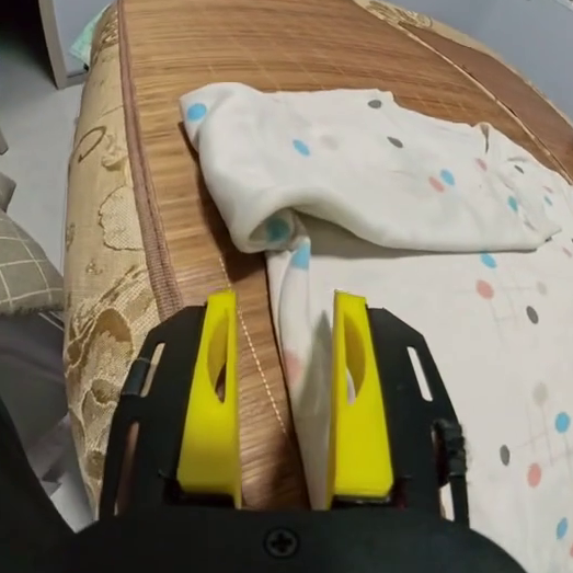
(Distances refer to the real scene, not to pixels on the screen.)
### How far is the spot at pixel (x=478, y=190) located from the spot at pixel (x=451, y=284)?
19.4 cm

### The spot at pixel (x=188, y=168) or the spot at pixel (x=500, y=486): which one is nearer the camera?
the spot at pixel (x=500, y=486)

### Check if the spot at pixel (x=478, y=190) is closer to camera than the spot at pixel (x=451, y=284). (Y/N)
N

